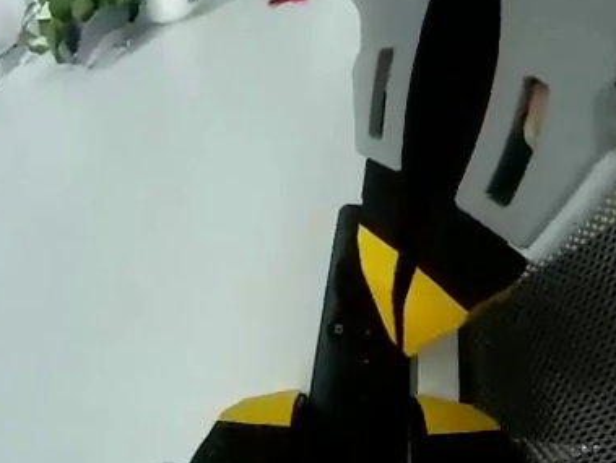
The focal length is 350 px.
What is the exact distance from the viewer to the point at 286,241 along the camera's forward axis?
0.640 feet

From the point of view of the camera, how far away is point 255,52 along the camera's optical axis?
0.370 meters

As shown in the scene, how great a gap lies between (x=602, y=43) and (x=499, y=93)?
27 millimetres

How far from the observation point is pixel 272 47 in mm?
376

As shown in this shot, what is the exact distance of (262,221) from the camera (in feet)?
0.672

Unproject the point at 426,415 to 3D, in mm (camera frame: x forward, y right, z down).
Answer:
(90, 34, 57)

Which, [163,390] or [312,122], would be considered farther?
[312,122]

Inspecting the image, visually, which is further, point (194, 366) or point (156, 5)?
point (156, 5)

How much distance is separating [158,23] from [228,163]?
515 mm

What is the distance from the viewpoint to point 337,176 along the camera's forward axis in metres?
0.224

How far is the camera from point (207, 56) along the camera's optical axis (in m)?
0.380

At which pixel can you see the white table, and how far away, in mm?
(101, 262), 197 mm

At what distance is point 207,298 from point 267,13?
0.492 metres

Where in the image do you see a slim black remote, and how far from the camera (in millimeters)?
(347, 359), 141 millimeters

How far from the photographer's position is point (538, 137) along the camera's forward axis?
5.4cm

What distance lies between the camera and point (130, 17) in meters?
0.470

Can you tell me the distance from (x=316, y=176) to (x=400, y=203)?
122 mm

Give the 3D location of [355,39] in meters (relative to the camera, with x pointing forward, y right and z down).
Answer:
(0.379, 0.052, -0.240)

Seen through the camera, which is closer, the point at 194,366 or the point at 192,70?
the point at 194,366
